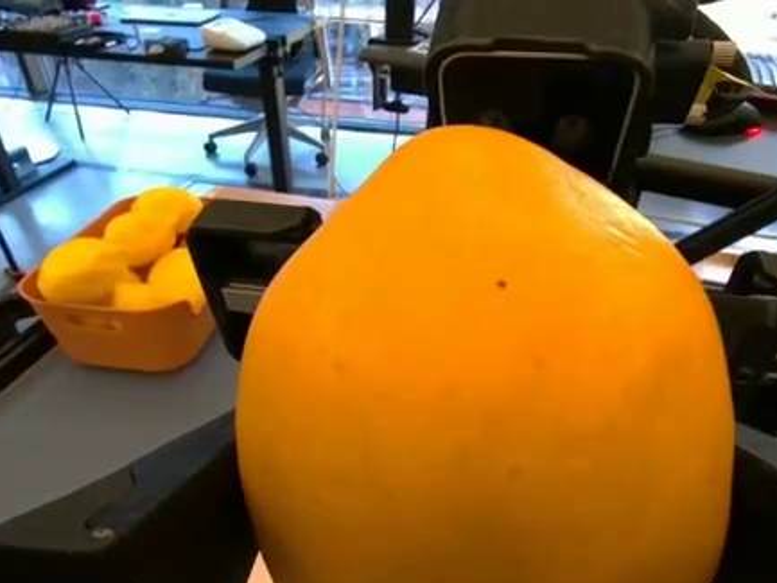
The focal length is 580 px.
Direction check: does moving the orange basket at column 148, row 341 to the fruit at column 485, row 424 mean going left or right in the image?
right
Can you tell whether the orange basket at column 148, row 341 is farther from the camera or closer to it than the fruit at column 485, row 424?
farther
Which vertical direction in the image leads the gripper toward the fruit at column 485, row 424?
up
